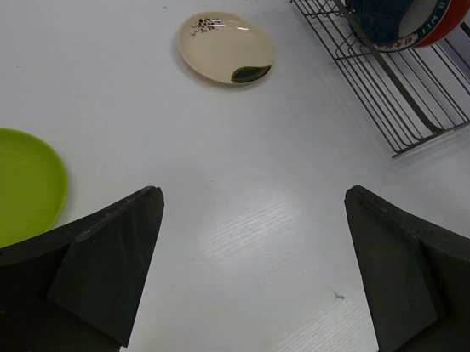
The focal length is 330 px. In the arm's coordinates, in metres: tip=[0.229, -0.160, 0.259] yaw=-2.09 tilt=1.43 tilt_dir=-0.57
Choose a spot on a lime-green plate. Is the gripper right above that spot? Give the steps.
Lime-green plate: pixel (29, 171)
Where the gripper would land: (193, 283)
Gap right in the image ≈ -0.187 m
Gap up in the image ≈ 0.104 m
Image right, in the arm's axes = (cos(yaw), sin(yaw)) = (cos(-2.09), sin(-2.09)) = (-0.496, -0.868)
Image up, in the arm's axes = (-sin(yaw), cos(yaw)) = (0.868, -0.496)
Move = gap right × image right + gap up × image up = -0.187 × (-0.496, -0.868) + 0.104 × (0.868, -0.496) = (0.183, 0.111) m
New position = tip + move = (0.229, -0.160) + (0.183, 0.111) = (0.412, -0.049) m
Distance to move = √(0.183² + 0.111²) = 0.214 m
Lined up (within 0.02 m)? 0.214 ≥ 0.02, so no
